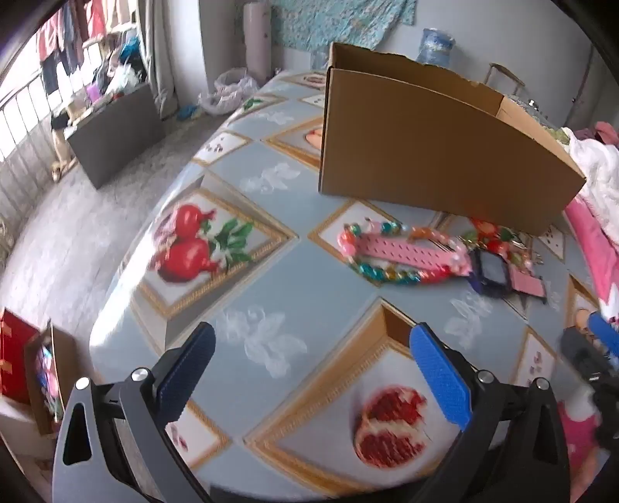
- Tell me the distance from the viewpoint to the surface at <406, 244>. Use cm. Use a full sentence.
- The estimated depth of the surface at <406, 244> from the camera is 18.6 centimeters.
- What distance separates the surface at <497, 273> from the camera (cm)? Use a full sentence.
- In camera coordinates, the surface at <497, 273> has a depth of 17.1 centimeters.
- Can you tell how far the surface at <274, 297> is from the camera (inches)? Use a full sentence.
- The distance from the camera to the surface at <274, 297> is 6.3 inches.
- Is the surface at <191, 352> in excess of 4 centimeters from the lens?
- yes
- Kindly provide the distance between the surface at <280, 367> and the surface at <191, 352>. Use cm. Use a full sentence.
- The segment joining the surface at <280, 367> and the surface at <191, 352> has a length of 6.9 centimeters.
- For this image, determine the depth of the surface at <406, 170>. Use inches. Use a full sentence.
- From the lens, the surface at <406, 170> is about 7.0 inches away.
